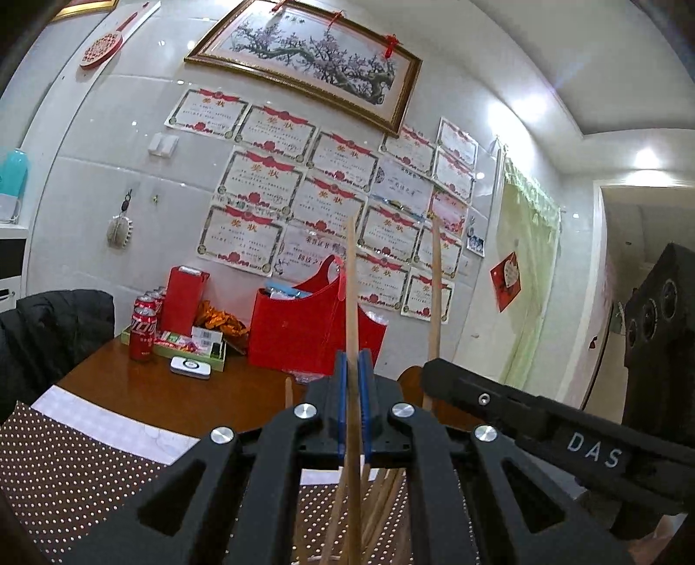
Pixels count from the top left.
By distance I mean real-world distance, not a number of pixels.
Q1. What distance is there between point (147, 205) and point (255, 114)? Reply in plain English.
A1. It comes to 50.0 centimetres.

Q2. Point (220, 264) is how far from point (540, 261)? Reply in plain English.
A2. I'd say 192.7 centimetres.

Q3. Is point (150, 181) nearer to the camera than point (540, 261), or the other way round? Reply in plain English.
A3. Point (150, 181), I think.

